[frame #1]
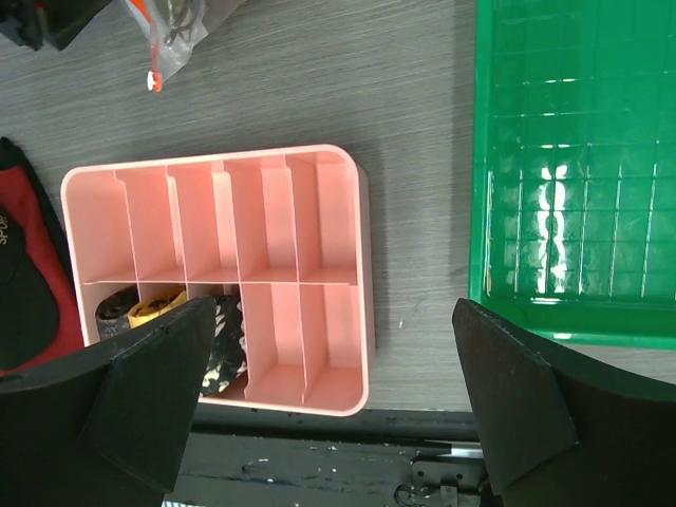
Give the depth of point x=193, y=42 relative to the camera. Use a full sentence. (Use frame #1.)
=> Relative to the camera, point x=193, y=42 sits at a depth of 36.2 cm.
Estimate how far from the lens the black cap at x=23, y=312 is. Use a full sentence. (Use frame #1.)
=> From the lens, the black cap at x=23, y=312 is about 49.3 cm away.
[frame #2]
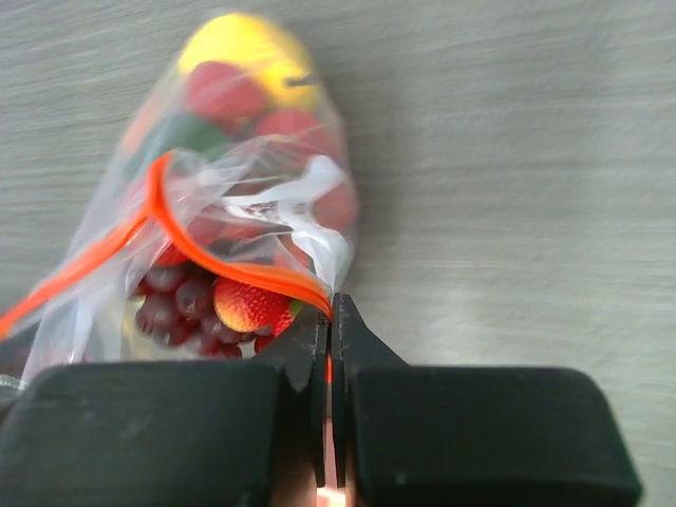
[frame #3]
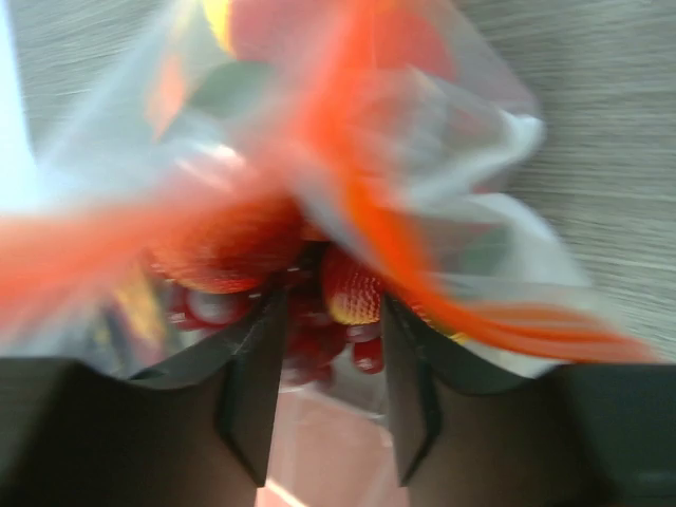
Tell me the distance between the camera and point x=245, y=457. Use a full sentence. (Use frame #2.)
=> The camera sees point x=245, y=457 at a depth of 3.3 cm.
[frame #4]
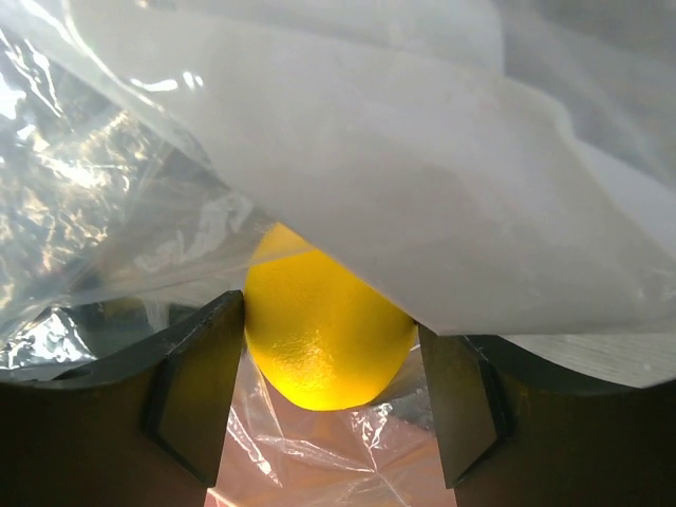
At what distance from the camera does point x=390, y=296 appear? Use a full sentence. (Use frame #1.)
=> The distance between the lens and point x=390, y=296 is 42.6 cm.
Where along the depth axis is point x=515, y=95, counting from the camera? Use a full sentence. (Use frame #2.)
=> The distance from the camera to point x=515, y=95 is 24.9 cm.
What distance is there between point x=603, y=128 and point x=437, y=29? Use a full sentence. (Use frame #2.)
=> A string stretched from point x=603, y=128 to point x=437, y=29 would measure 11.6 cm.
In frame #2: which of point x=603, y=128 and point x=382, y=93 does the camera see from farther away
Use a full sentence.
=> Between point x=603, y=128 and point x=382, y=93, the more distant from the lens is point x=382, y=93.
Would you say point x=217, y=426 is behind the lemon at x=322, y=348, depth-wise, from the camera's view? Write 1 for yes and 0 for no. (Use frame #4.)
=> 0
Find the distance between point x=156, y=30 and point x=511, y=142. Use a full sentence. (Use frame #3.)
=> Measured point to point, point x=156, y=30 and point x=511, y=142 are 27.9 cm apart.
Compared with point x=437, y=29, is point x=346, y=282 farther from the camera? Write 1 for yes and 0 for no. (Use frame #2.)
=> 1
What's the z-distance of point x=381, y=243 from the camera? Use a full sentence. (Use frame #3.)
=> Relative to the camera, point x=381, y=243 sits at a depth of 15.2 cm.
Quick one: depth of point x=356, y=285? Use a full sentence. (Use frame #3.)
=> Measured from the camera, point x=356, y=285 is 15.0 cm away.
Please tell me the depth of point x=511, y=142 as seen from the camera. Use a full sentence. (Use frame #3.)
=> The distance between the lens and point x=511, y=142 is 18.1 cm.
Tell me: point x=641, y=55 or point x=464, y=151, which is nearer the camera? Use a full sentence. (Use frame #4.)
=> When point x=641, y=55 and point x=464, y=151 are compared by distance to the camera, the closer is point x=641, y=55.
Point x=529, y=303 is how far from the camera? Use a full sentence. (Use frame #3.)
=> The picture puts point x=529, y=303 at a depth of 18.4 cm.
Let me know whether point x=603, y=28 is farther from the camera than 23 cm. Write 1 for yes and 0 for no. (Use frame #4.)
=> 0
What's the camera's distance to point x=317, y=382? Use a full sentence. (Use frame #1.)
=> Point x=317, y=382 sits 41.9 cm from the camera.
